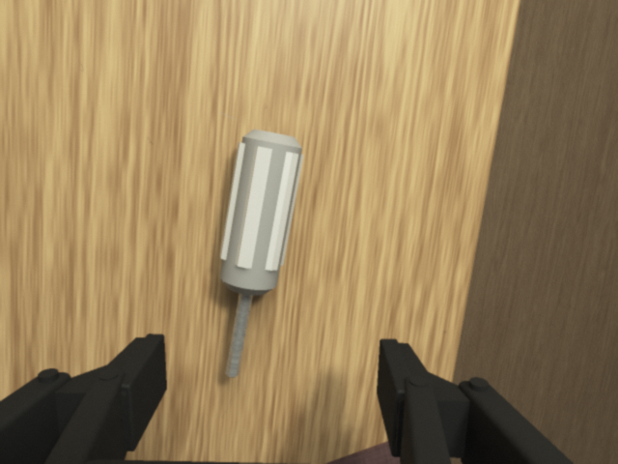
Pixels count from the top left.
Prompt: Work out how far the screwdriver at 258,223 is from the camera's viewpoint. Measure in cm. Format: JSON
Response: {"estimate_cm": 15.1}

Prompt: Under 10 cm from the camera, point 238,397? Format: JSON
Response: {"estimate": false}

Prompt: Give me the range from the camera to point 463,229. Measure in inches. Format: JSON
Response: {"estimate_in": 7.4}

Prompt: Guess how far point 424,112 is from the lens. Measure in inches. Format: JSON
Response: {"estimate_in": 6.9}

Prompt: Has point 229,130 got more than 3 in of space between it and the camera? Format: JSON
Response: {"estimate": true}

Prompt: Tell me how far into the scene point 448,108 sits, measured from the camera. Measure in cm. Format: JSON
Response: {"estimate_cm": 17.7}

